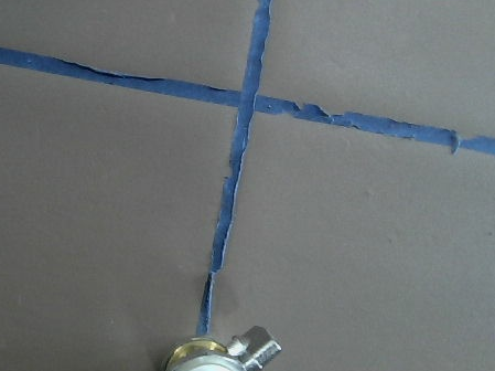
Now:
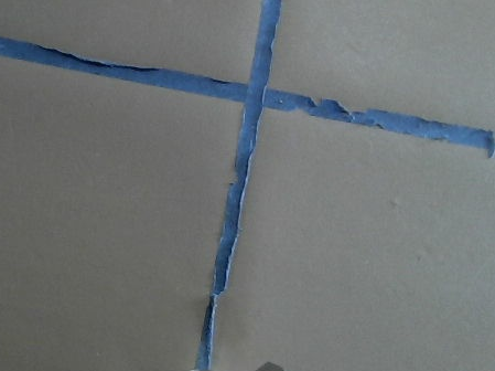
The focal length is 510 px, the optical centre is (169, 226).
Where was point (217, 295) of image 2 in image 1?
[214, 272]
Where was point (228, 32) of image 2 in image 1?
[224, 46]
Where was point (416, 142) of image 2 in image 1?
[387, 141]
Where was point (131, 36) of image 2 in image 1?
[140, 51]
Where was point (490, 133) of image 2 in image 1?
[453, 132]
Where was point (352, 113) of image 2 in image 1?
[331, 115]
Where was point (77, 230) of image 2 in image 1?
[95, 217]
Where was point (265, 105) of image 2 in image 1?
[255, 109]
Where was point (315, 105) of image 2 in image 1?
[299, 109]
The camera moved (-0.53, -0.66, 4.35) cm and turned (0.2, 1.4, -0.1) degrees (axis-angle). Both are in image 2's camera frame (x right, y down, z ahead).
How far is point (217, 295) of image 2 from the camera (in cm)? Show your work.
In image 1: (214, 272)
Lens distortion: small
Without the rotation = (214, 272) rotated by (-0.2, -1.4, 0.1) degrees = (201, 274)
Parallax in y = 274 - 295 = -21 px
Pixels from centre = 274 - 226 = 48 px
Depth = (focal length * move down - pixels from centre * move ahead) / parallax = (510 * (-0.66) - 48 * 4.35) / (-21) = (-336.6 - 208.8) / (-21) = -545.4 / (-21) = 26.0 cm
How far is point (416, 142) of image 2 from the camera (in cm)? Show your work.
In image 1: (387, 141)
Lens distortion: small
Without the rotation = (387, 141) rotated by (-0.2, -1.4, 0.1) degrees = (372, 144)
Parallax in x = 372 - 416 = -44 px
Pixels from centre = 372 - 169 = 203 px
Depth = (focal length * move right - pixels from centre * move ahead) / parallax = (510 * (-0.53) - 203 * 4.35) / (-44) = (-270.3 - 883.05) / (-44) = -1153.35 / (-44) = 26.2 cm
